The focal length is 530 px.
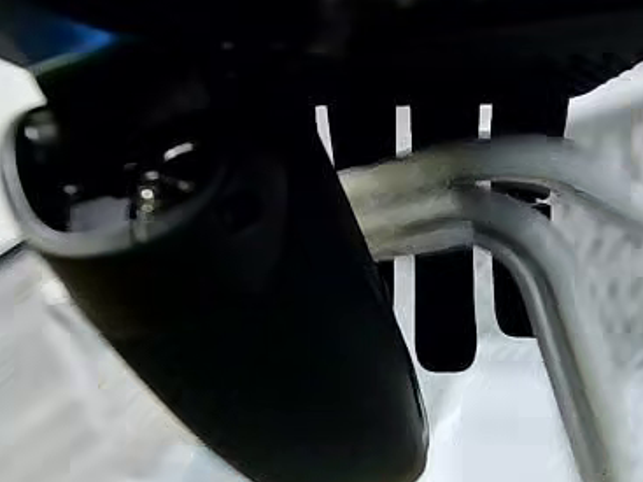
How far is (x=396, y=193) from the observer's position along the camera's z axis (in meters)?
0.096

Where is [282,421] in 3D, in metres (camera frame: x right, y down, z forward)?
(-0.005, 0.024, 0.071)

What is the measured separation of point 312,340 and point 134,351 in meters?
0.021

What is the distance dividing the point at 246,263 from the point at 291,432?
0.026m

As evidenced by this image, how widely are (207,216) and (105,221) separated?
0.012m

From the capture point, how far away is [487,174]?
0.312 ft

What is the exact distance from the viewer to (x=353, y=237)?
70mm

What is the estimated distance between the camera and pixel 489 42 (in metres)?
0.053

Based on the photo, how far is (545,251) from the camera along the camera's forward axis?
97 mm

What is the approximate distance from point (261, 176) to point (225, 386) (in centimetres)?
2.7

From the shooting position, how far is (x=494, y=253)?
0.100 metres

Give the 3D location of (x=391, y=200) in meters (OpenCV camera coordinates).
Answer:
(0.013, -0.007, 0.097)

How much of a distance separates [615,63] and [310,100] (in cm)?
3.6

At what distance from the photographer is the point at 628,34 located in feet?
0.170

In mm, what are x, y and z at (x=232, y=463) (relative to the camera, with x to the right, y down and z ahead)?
(-13, 32, 78)

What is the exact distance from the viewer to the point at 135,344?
0.066m

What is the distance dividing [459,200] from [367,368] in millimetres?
40

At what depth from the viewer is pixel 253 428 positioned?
71mm
